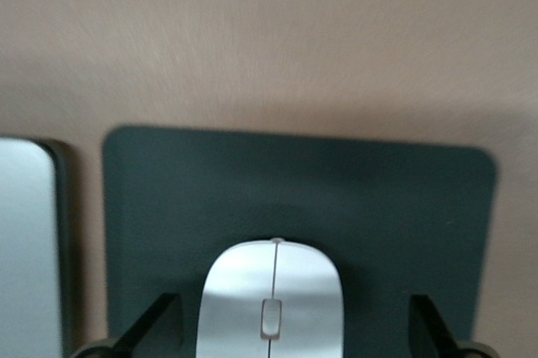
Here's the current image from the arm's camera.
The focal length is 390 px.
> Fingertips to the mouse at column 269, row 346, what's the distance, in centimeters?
1.7
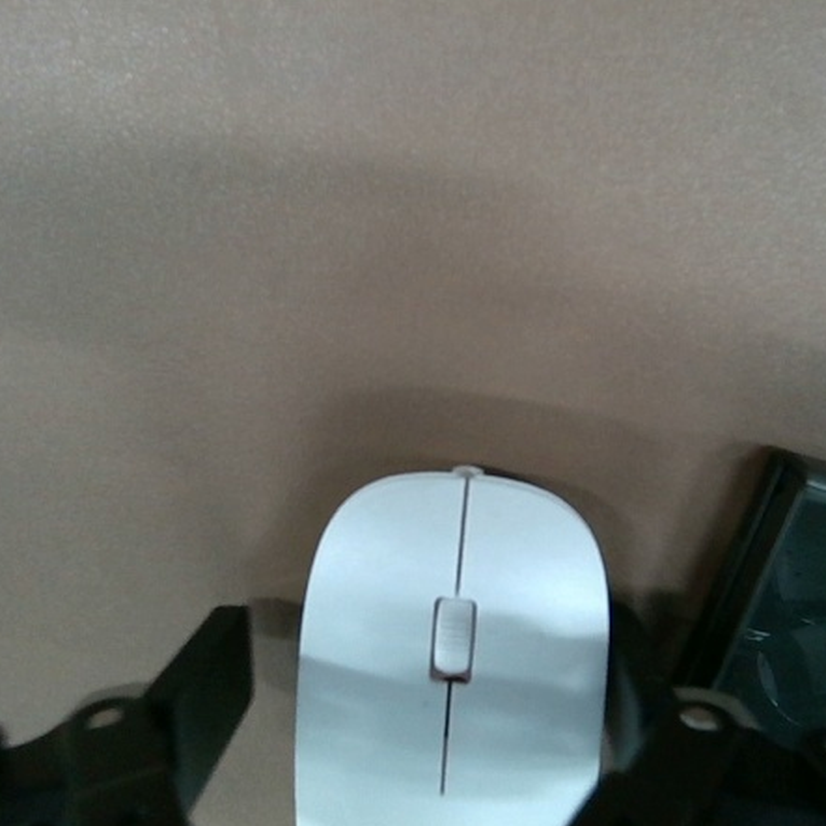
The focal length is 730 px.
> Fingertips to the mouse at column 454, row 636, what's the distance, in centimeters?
5.0
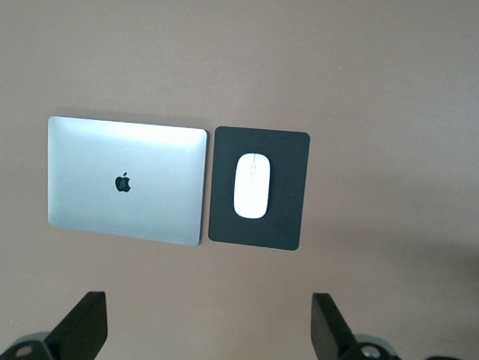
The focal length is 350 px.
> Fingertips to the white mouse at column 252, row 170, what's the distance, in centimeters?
45.0
